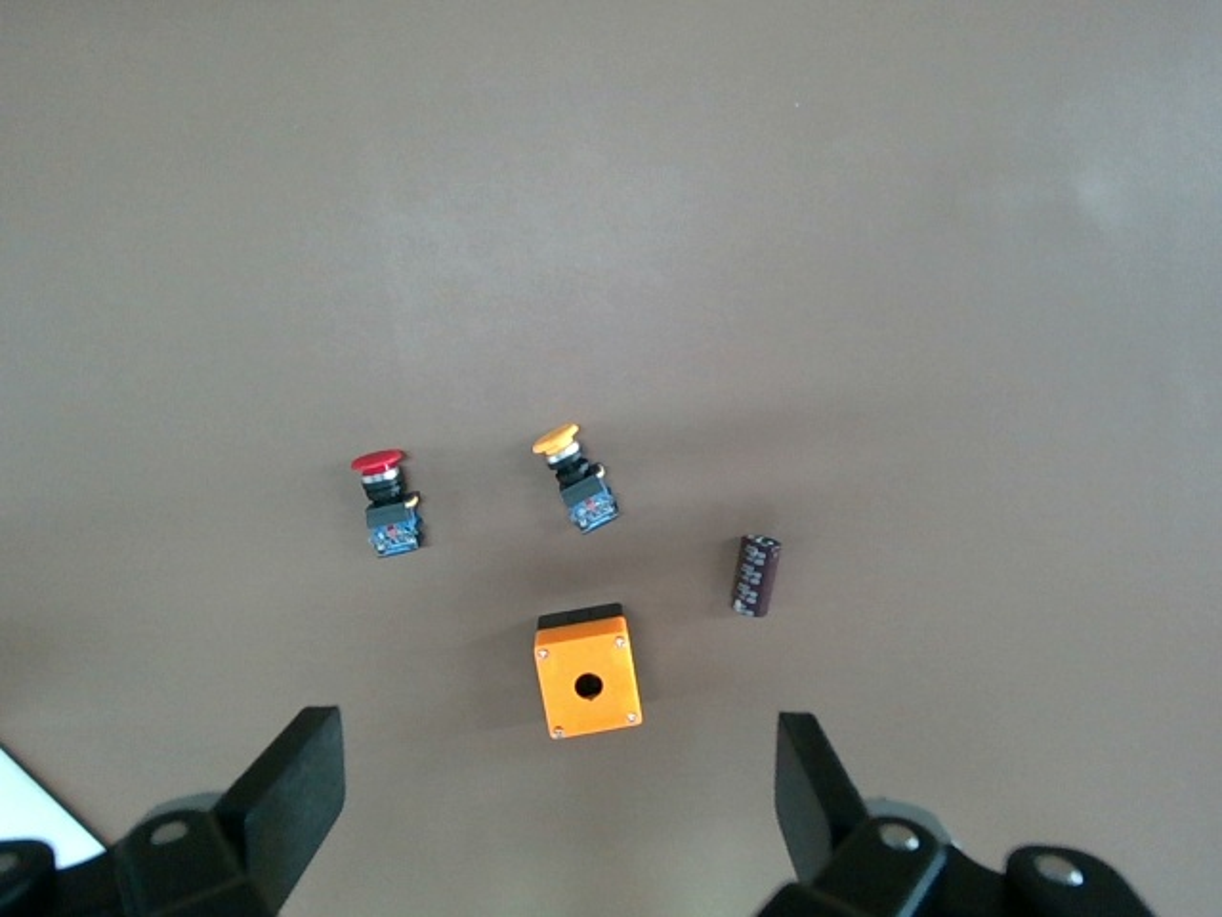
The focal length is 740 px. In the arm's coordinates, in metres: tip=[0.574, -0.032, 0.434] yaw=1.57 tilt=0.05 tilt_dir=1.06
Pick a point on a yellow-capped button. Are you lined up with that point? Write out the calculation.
Yellow-capped button: at (577, 476)
Spot straight below the gripper: (571, 462)
Gap right in the image ≈ 0.004 m
Gap up in the image ≈ -0.012 m
Image right, in the arm's axes = (cos(yaw), sin(yaw)) = (cos(1.57), sin(1.57)) = (0.001, 1.000)
Image up, in the arm's axes = (-sin(yaw), cos(yaw)) = (-1.000, 0.001)
Move = gap right × image right + gap up × image up = 0.004 × (0.001, 1.000) + (-0.012) × (-1.000, 0.001) = (0.012, 0.004) m
Target = tip + move = (0.574, -0.032) + (0.012, 0.004) = (0.586, -0.028) m
Distance to move = √(0.012² + 0.004²) = 0.013 m
Lined up (within 0.02 m)? 0.013 < 0.02, so yes
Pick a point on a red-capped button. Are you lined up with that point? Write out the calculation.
Red-capped button: at (382, 501)
Spot straight below the gripper: (571, 462)
Gap right in the image ≈ -0.147 m
Gap up in the image ≈ -0.027 m
Image right, in the arm's axes = (cos(yaw), sin(yaw)) = (cos(1.57), sin(1.57)) = (0.001, 1.000)
Image up, in the arm's axes = (-sin(yaw), cos(yaw)) = (-1.000, 0.001)
Move = gap right × image right + gap up × image up = -0.147 × (0.001, 1.000) + (-0.027) × (-1.000, 0.001) = (0.027, -0.147) m
Target = tip + move = (0.574, -0.032) + (0.027, -0.147) = (0.601, -0.179) m
Distance to move = √(0.027² + (-0.147)²) = 0.149 m
Lined up (within 0.02 m)? 0.149 ≥ 0.02, so no
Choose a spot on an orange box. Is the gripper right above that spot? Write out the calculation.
Orange box: at (587, 675)
Spot straight below the gripper: (571, 462)
Gap right in the image ≈ 0.008 m
Gap up in the image ≈ -0.164 m
Image right, in the arm's axes = (cos(yaw), sin(yaw)) = (cos(1.57), sin(1.57)) = (0.001, 1.000)
Image up, in the arm's axes = (-sin(yaw), cos(yaw)) = (-1.000, 0.001)
Move = gap right × image right + gap up × image up = 0.008 × (0.001, 1.000) + (-0.164) × (-1.000, 0.001) = (0.164, 0.008) m
Target = tip + move = (0.574, -0.032) + (0.164, 0.008) = (0.738, -0.024) m
Distance to move = √(0.164² + 0.008²) = 0.164 m
Lined up (within 0.02 m)? 0.164 ≥ 0.02, so no
